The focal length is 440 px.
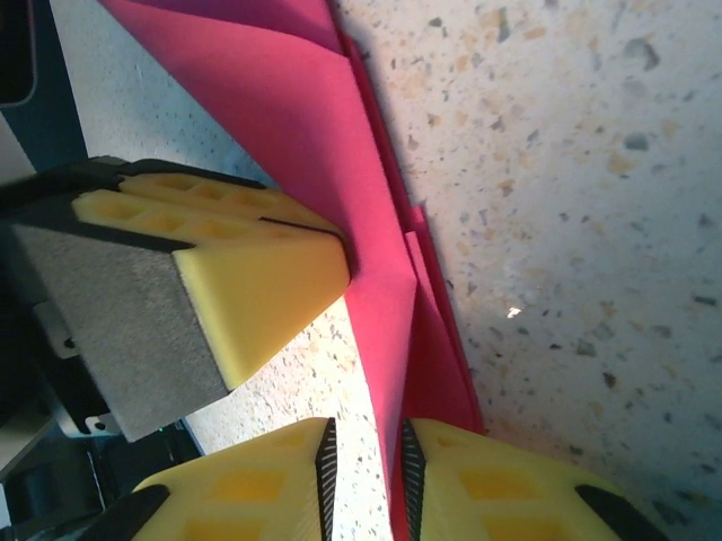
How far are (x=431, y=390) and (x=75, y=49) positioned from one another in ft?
1.597

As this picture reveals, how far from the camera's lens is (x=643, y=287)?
61 millimetres

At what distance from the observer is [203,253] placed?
3.32 inches

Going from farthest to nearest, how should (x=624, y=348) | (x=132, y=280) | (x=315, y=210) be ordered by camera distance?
(x=315, y=210)
(x=132, y=280)
(x=624, y=348)

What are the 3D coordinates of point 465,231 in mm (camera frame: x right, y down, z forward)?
(20, -8, 84)

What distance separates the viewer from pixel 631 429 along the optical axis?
0.067 meters

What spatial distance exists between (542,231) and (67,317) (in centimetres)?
9.5

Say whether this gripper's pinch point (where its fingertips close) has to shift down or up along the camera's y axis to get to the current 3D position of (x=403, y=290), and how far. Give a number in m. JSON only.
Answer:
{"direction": "up", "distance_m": 0.031}

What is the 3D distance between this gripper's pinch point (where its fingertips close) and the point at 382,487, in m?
0.054

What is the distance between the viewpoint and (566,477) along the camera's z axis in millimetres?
64

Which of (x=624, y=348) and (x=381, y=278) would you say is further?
(x=381, y=278)

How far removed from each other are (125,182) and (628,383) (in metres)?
0.119

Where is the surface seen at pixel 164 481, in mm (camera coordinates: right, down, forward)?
(-29, 31, 65)

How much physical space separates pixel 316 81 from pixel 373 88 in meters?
0.014

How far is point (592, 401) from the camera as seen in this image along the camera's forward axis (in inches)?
2.80

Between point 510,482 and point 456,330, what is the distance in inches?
1.32

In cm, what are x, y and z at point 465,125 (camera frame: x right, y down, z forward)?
(1.8, -2.7, 7.8)

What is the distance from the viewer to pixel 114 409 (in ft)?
0.340

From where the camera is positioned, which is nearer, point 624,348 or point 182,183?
point 624,348

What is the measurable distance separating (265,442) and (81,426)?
0.071 meters

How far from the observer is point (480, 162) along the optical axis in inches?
3.05

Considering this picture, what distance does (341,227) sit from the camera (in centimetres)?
11.1

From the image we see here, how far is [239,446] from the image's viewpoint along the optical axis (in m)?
0.075

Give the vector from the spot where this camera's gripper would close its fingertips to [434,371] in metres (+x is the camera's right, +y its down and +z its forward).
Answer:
(0.015, -0.013, 0.005)

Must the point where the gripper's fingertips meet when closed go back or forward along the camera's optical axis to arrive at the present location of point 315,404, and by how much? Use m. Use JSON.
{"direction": "forward", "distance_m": 0.069}

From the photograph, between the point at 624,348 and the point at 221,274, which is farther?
the point at 221,274

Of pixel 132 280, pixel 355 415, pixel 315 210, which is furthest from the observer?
pixel 355 415
